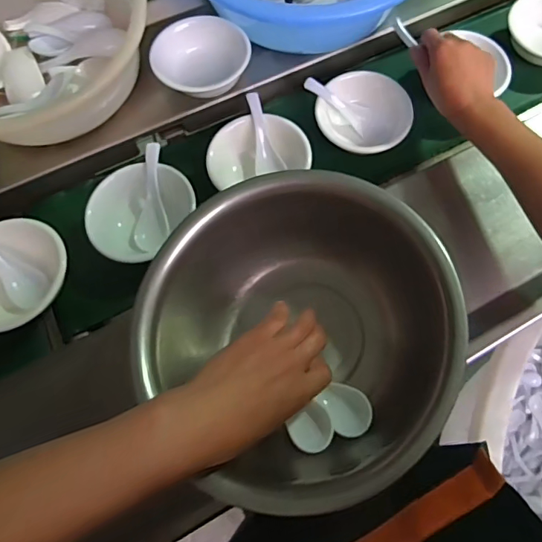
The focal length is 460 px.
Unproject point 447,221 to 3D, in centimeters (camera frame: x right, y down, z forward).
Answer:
(22.4, -6.4, 55.5)

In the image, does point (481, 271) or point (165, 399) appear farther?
point (481, 271)

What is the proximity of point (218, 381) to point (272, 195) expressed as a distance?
15.7 centimetres

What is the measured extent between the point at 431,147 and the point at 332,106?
13.7 cm

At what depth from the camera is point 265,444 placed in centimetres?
43.5

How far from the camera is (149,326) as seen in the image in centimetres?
39.0

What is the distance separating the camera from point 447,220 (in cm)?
55.5

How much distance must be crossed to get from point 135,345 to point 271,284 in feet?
0.46

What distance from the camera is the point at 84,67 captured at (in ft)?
1.77

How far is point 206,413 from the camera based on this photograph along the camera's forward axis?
323 millimetres

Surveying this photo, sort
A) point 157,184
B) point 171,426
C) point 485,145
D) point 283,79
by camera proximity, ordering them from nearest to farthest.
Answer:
point 171,426
point 485,145
point 157,184
point 283,79

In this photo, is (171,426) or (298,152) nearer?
(171,426)

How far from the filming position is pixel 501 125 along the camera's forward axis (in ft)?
1.32

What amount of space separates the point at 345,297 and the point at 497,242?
173mm

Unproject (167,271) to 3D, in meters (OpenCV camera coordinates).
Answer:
(-0.081, -0.004, 0.397)

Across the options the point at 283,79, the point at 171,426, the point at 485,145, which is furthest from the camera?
the point at 283,79

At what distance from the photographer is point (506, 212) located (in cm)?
47.0

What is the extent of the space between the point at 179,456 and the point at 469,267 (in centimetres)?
40.3

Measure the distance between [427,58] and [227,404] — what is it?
1.319 feet

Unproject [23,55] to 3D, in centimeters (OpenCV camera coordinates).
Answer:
(-28.4, -25.5, 54.9)

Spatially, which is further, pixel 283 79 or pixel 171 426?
pixel 283 79

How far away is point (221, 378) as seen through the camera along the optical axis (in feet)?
1.11

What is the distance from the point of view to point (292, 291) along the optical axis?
46.8cm
